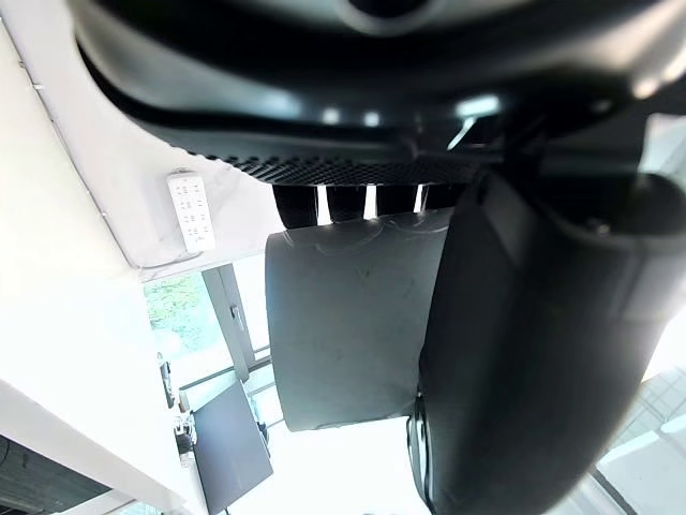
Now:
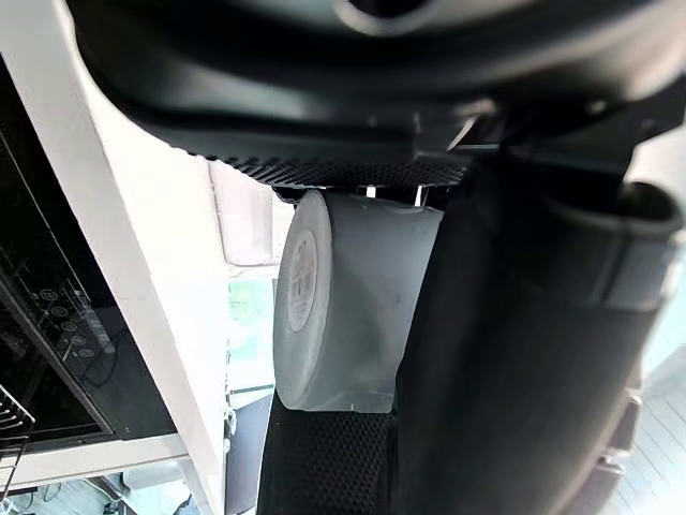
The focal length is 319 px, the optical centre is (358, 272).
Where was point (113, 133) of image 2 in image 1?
out of view
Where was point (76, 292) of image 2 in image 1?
out of view
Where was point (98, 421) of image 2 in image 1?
[18, 508]
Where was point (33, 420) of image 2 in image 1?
out of view
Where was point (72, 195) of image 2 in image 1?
out of view
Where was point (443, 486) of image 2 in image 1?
on the gripper
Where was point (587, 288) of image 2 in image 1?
on the gripper
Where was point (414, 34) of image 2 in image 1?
on the gripper
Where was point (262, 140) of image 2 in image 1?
on the gripper
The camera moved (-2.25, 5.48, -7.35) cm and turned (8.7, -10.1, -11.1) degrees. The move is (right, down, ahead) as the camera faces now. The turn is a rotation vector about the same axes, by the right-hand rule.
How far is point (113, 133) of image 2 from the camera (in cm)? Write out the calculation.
In image 1: out of view, so can't triangulate
Depth by eye ≈ 25.5 cm
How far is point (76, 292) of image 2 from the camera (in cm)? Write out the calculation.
In image 1: out of view, so can't triangulate
Depth by eye ≈ 35.8 cm
